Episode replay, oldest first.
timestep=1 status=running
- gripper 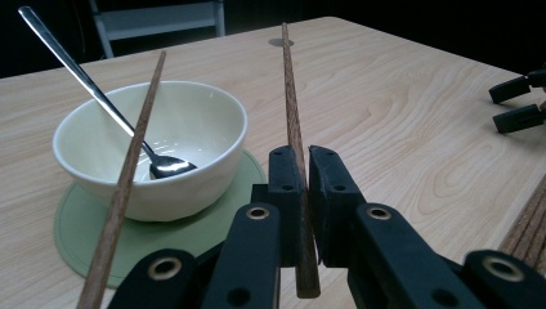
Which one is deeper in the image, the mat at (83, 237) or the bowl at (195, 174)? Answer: the mat
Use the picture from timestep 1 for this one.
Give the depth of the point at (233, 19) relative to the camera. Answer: around 77.5 inches
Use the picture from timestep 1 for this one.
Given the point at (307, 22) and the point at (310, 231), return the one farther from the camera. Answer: the point at (307, 22)
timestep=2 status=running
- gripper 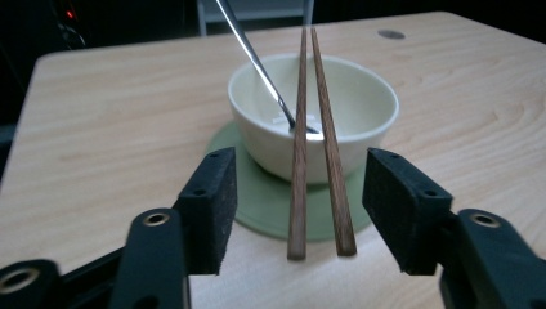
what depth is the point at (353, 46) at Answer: around 17.8 inches
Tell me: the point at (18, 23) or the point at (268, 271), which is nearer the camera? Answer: the point at (268, 271)
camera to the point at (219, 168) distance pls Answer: around 3.4 inches
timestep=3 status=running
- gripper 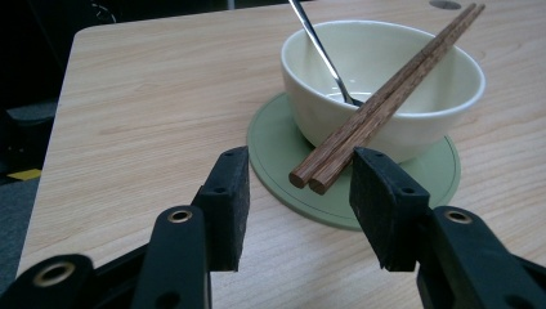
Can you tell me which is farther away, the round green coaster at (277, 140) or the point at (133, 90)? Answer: the point at (133, 90)
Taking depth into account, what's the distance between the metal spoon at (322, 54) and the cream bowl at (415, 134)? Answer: around 3.6 inches
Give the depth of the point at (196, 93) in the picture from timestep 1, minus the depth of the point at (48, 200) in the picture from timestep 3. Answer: 2.2 inches
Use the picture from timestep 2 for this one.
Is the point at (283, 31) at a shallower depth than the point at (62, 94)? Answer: nope
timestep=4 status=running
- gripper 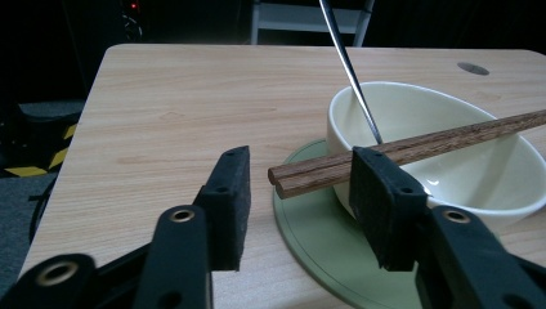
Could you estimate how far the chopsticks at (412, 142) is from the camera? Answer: around 5.8 inches
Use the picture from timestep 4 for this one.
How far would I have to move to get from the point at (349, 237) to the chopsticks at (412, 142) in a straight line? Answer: around 2.8 inches
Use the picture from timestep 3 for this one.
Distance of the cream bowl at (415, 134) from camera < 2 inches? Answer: nope
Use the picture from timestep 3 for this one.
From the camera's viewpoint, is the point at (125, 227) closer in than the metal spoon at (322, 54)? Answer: yep
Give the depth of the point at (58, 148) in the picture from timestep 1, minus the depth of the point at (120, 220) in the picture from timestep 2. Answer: -1.1 inches
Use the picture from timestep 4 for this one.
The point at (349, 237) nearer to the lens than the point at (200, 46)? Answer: yep
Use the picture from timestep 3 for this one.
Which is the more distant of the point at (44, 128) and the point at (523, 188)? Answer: the point at (44, 128)
